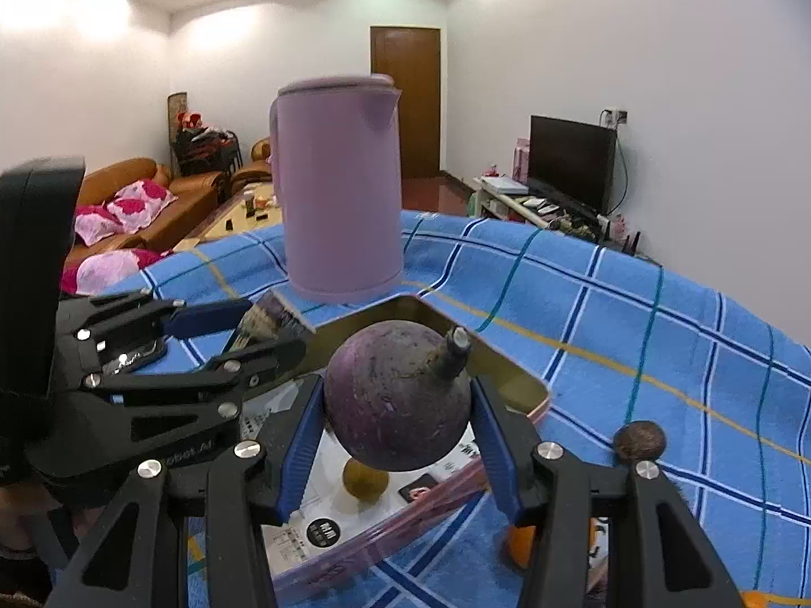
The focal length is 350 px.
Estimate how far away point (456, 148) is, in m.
3.713
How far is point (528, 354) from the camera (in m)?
0.283
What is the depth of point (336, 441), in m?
0.208
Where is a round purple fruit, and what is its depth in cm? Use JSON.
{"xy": [396, 389], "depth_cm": 9.4}
